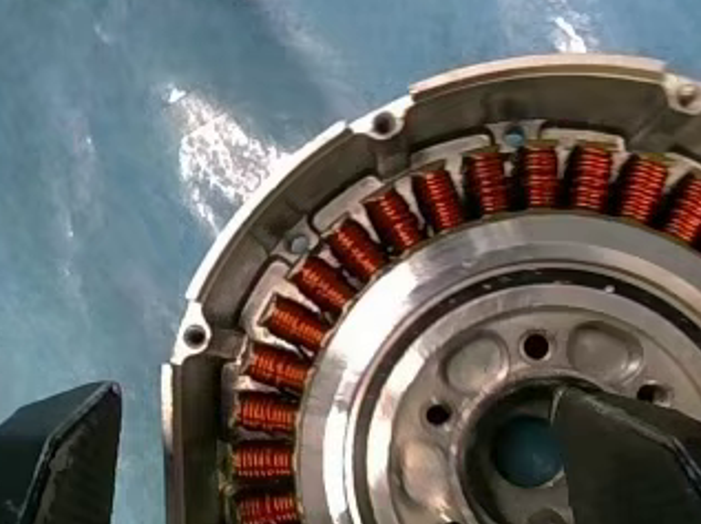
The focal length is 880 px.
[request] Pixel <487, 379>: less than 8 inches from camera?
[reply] yes
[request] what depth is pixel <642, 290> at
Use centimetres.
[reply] About 11.4 centimetres from the camera.
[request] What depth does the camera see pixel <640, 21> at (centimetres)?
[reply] It's 13.7 centimetres away.
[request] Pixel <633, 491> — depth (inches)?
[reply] I'd say 3.5 inches.
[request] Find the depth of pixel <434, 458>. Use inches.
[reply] Roughly 4.5 inches.
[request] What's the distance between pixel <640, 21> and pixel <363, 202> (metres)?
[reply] approx 0.052 metres
